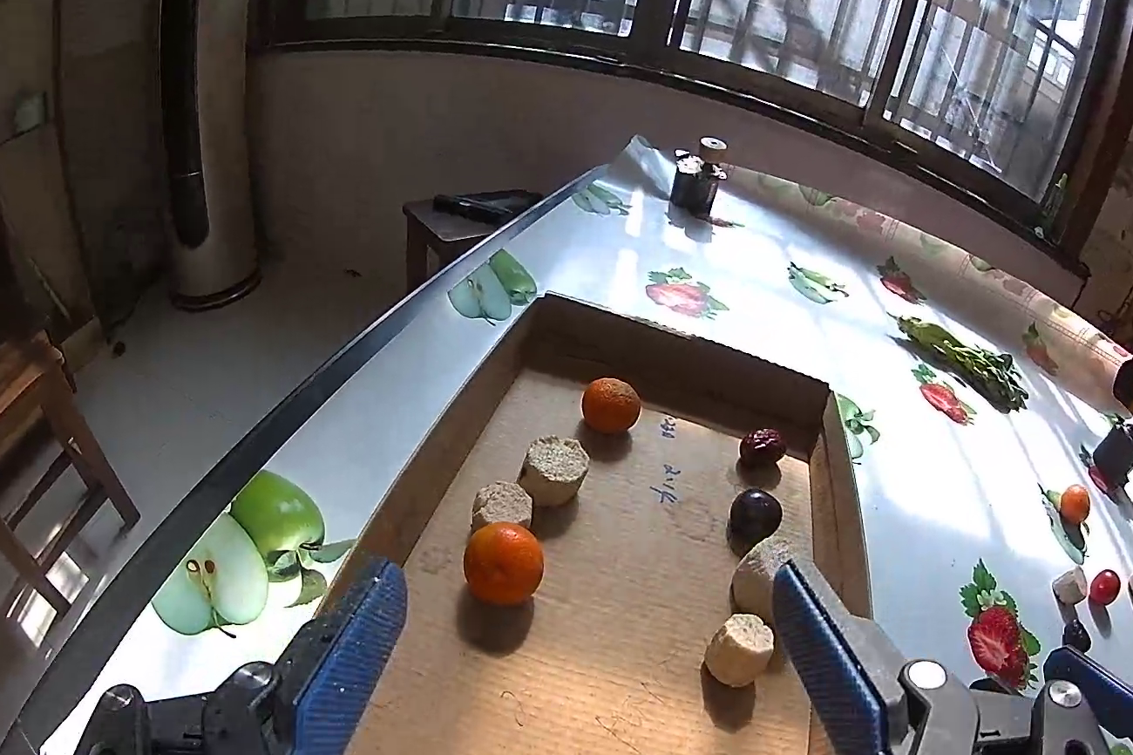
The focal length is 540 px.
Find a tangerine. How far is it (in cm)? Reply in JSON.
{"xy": [503, 562], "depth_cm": 19.9}
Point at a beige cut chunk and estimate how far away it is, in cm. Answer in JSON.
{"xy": [556, 464], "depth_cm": 24.8}
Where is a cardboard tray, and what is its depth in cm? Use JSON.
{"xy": [560, 739], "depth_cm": 17.4}
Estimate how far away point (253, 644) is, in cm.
17.0
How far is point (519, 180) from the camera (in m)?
1.351
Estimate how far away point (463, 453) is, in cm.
26.8
